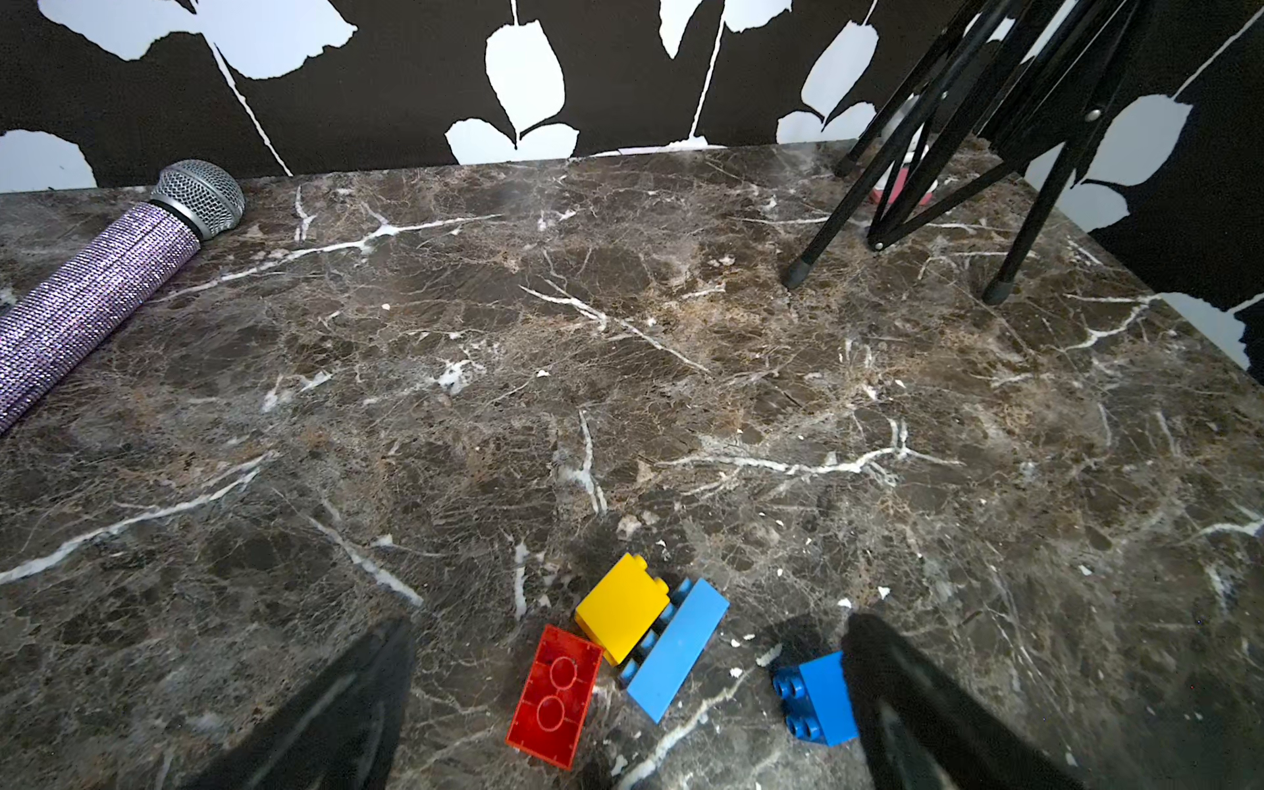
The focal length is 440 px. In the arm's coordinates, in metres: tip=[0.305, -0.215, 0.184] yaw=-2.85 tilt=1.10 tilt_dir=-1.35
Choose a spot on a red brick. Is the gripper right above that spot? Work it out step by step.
Red brick: pixel (553, 693)
Spot straight below the gripper: (582, 683)
Offset right in the image ≈ -0.014 m
Offset up in the image ≈ -0.004 m
Image right, in the arm's axes = (cos(yaw), sin(yaw)) = (cos(-2.85), sin(-2.85)) = (-0.958, -0.287)
Image up, in the arm's axes = (-sin(yaw), cos(yaw)) = (0.287, -0.958)
Move = offset right * image right + offset up * image up = -0.014 * (-0.958, -0.287) + (-0.004) * (0.287, -0.958) = (0.012, 0.008) m
New position = tip + move = (0.305, -0.215) + (0.012, 0.008) = (0.317, -0.207) m
Distance to move = sqrt(0.012^2 + 0.008^2) = 0.014 m
Lined up (within 0.02 m)? 0.014 < 0.02, so yes
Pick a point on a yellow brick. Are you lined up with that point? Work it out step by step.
Yellow brick: pixel (622, 605)
Spot straight below the gripper: (582, 683)
Offset right in the image ≈ 0.018 m
Offset up in the image ≈ 0.031 m
Image right, in the arm's axes = (cos(yaw), sin(yaw)) = (cos(-2.85), sin(-2.85)) = (-0.958, -0.287)
Image up, in the arm's axes = (-sin(yaw), cos(yaw)) = (0.287, -0.958)
Move = offset right * image right + offset up * image up = 0.018 * (-0.958, -0.287) + 0.031 * (0.287, -0.958) = (-0.008, -0.035) m
New position = tip + move = (0.305, -0.215) + (-0.008, -0.035) = (0.297, -0.250) m
Distance to move = sqrt((-0.008)^2 + (-0.035)^2) = 0.036 m
Lined up (within 0.02 m)? 0.036 >= 0.02, so no
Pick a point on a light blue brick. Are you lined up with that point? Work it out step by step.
Light blue brick: pixel (677, 641)
Spot straight below the gripper: (582, 683)
Offset right in the image ≈ 0.045 m
Offset up in the image ≈ 0.016 m
Image right, in the arm's axes = (cos(yaw), sin(yaw)) = (cos(-2.85), sin(-2.85)) = (-0.958, -0.287)
Image up, in the arm's axes = (-sin(yaw), cos(yaw)) = (0.287, -0.958)
Move = offset right * image right + offset up * image up = 0.045 * (-0.958, -0.287) + 0.016 * (0.287, -0.958) = (-0.039, -0.028) m
New position = tip + move = (0.305, -0.215) + (-0.039, -0.028) = (0.266, -0.243) m
Distance to move = sqrt((-0.039)^2 + (-0.028)^2) = 0.048 m
Lined up (within 0.02 m)? 0.048 >= 0.02, so no
